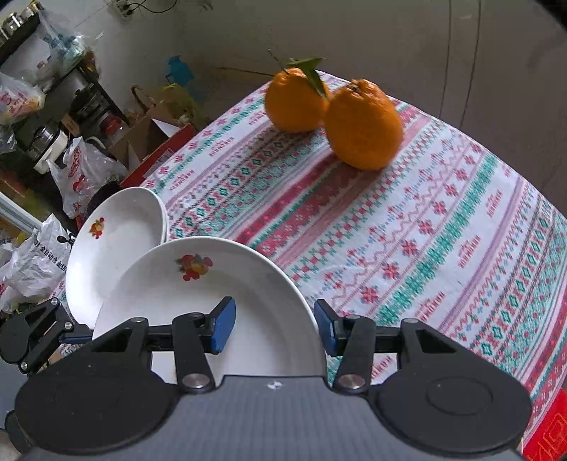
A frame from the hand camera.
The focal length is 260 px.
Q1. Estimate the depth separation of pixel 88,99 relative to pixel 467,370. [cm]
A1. 95.0cm

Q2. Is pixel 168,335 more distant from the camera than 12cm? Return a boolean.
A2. False

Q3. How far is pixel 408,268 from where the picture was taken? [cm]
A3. 20.5cm

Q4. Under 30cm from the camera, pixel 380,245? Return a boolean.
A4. True

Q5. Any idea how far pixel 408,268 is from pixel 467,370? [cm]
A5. 16.6cm

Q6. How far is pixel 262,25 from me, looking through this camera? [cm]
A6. 89.9cm

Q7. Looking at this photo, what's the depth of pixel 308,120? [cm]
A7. 27.4cm

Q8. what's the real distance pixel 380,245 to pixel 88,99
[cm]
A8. 155.2cm

